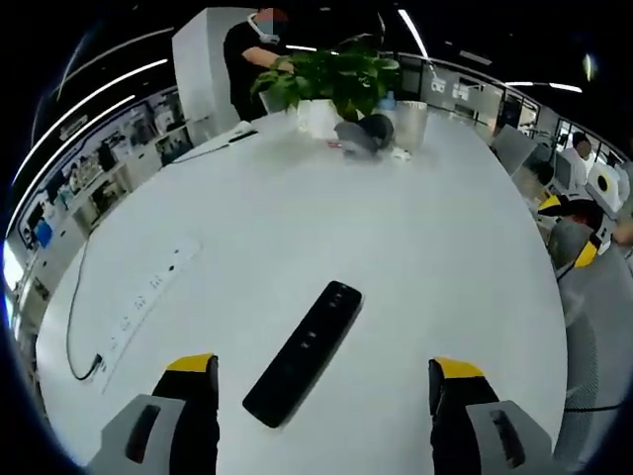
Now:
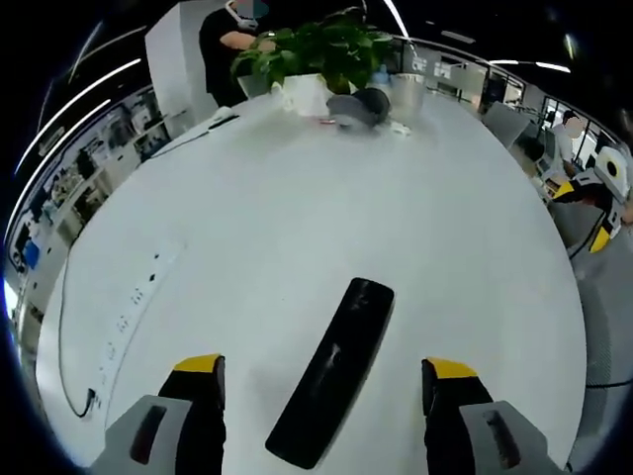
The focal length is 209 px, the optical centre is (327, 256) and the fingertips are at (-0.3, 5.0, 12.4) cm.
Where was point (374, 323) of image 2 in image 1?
[343, 318]
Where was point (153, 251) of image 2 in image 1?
[172, 247]
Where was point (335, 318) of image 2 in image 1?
[311, 311]
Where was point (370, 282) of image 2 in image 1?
[346, 286]
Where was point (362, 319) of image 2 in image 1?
[333, 314]
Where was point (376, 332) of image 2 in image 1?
[343, 325]
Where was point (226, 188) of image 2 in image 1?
[240, 200]
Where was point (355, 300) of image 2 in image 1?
[331, 298]
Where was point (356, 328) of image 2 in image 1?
[327, 320]
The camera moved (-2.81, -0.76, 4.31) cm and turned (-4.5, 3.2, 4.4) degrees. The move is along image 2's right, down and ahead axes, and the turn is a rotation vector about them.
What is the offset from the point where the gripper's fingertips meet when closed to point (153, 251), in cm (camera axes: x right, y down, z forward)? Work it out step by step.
Match in image 1: (172, 247)
Lens distortion: too large to triangulate
Estimated depth ≈ 21.3 cm
Right of the camera ≈ -23.9 cm
Down from the camera ≈ -0.6 cm
Offset = (right, down, depth) - fingertips = (-23.9, -0.6, 21.3) - (-0.3, 5.0, 12.4) = (-23.6, -5.6, 8.9) cm
Is that point where the fingertips would close? no
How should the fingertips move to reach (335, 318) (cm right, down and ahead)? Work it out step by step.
Match in image 1: (311, 311)
Lens distortion: small
Corrected for the turn = (311, 311) rotated by (4.5, -3.2, -4.4) degrees = (303, 296)
Disparity in x = 303 - 335 = -32 px
Pixels from centre = 303 - 327 = -24 px
Depth = (focal length × move right - pixels from centre × move ahead) / disparity = (209 × (-2.81) - (-24) × 4.31) / (-32) = (-587.29 - (-103.44)) / (-32) = -483.85 / (-32) = 15.1 cm
Right of the camera = (x - centre x) × depth / focal length = (335 - 327) × 15.1 / 209 = 0.6 cm
Down from the camera = (y - centre y) × depth / focal length = (318 - 256) × 15.1 / 209 = 4.5 cm
Offset = (right, down, depth) - fingertips = (0.6, 4.5, 15.1) - (-0.3, 5.0, 12.4) = (0.9, -0.5, 2.7) cm
Is that point where the fingertips would close? no
